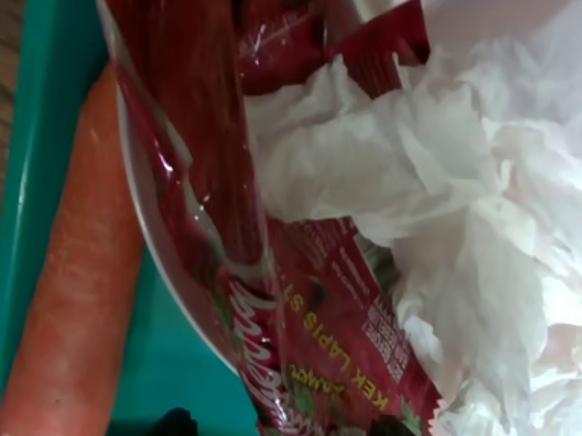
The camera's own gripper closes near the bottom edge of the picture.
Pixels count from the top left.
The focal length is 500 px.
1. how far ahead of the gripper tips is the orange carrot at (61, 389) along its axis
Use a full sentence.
To be level with the orange carrot at (61, 389), the gripper must still advance 1.1 inches.
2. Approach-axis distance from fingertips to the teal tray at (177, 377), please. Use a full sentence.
Depth-wise, along the approach, the teal tray at (177, 377) lies in front of the fingers by 2.2 inches.
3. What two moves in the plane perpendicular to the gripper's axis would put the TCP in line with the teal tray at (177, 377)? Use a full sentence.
To line the gripper up with the teal tray at (177, 377) in its own frame, it should move 1.3 inches left and 1.3 inches down.
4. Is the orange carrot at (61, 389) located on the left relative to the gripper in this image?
yes
